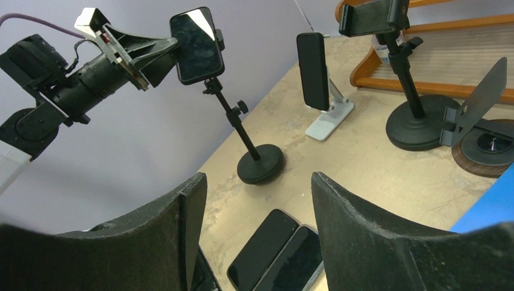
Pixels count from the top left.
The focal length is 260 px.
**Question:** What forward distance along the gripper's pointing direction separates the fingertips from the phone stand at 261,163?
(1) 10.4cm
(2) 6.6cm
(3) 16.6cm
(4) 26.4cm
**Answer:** 4

